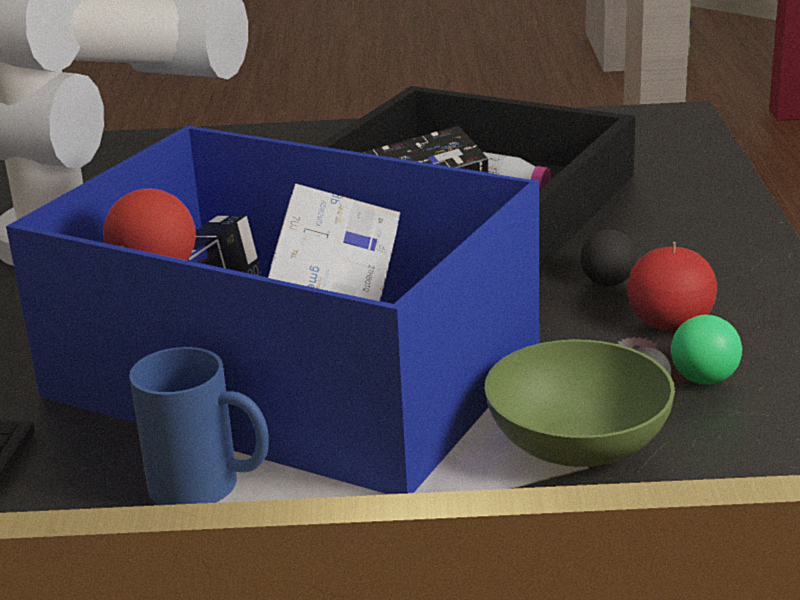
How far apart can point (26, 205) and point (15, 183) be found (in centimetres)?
2.6

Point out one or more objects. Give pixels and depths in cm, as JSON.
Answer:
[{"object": "mug", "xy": [190, 426], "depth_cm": 104.3}]

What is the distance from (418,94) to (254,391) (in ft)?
2.330

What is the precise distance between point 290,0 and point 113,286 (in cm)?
372.5

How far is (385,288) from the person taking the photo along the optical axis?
132.3cm

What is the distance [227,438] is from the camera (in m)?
1.077

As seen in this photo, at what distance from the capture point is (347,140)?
1.593 metres

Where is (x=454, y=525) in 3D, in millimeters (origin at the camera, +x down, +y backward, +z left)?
(103, -626, -25)

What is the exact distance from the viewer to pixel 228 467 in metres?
1.081

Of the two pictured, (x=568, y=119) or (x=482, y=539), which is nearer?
(x=482, y=539)

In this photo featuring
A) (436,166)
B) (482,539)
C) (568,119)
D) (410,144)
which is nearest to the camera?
(482,539)

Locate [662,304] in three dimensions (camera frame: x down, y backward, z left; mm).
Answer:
(4, -1254, -241)

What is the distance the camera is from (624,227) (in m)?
1.506

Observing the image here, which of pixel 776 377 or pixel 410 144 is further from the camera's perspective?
pixel 410 144

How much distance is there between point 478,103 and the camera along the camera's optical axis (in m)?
1.679

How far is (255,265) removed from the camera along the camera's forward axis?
1.337 metres

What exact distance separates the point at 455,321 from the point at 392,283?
0.233 m

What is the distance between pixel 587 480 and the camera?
1.088 metres
